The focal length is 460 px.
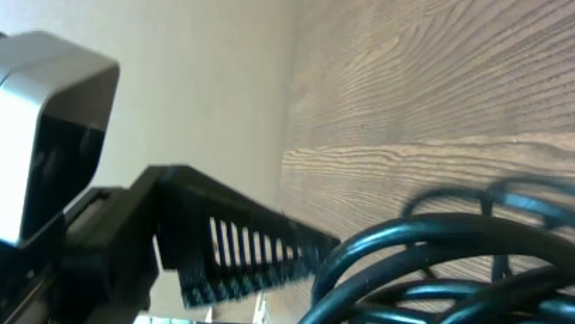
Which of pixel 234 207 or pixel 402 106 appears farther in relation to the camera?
pixel 402 106

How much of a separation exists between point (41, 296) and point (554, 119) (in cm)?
29.1

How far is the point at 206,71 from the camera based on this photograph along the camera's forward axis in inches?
36.23

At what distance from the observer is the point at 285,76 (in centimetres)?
96.5

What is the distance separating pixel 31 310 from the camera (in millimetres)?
128

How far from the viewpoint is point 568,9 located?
28.7 centimetres

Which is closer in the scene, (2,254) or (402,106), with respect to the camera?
(2,254)

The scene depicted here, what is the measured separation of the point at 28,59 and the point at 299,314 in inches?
25.14

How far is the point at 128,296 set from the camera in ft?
0.531

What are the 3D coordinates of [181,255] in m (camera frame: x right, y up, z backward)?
(-0.046, -0.040, -0.195)

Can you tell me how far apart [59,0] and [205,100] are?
31.1cm

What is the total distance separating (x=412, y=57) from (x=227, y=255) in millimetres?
350

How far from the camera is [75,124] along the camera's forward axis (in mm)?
121

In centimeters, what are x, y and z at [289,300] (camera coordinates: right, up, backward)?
(0.4, -23.1, -74.8)

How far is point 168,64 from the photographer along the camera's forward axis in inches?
35.41

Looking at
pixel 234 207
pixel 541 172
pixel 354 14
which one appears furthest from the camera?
pixel 354 14

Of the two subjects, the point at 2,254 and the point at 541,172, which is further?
the point at 541,172

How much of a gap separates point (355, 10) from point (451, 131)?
325 mm

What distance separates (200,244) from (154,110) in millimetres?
743

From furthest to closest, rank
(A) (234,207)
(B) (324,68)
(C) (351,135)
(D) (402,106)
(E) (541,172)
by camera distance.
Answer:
(B) (324,68)
(C) (351,135)
(D) (402,106)
(E) (541,172)
(A) (234,207)

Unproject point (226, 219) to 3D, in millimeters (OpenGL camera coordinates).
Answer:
(-25, -23, -184)

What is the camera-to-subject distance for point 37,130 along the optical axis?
0.104m

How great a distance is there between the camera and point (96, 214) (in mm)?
163
